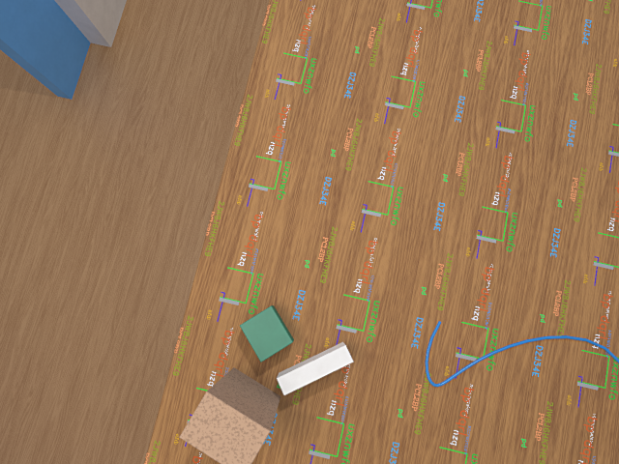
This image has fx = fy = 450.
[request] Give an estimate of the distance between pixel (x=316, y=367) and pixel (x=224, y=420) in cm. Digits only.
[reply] 16.5
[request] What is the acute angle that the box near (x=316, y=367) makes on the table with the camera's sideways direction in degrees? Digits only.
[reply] 25
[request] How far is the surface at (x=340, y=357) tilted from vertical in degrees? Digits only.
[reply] 90
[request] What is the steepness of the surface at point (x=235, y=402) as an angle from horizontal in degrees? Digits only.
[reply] 90
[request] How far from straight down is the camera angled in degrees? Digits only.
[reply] 9
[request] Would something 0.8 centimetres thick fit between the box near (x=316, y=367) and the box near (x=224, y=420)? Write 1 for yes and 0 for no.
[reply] 1
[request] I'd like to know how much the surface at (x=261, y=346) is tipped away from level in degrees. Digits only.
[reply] 0
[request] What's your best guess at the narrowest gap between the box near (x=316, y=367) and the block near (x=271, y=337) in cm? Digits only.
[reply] 2.9
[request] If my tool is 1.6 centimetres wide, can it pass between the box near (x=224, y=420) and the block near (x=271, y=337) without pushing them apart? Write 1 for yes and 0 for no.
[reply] 1
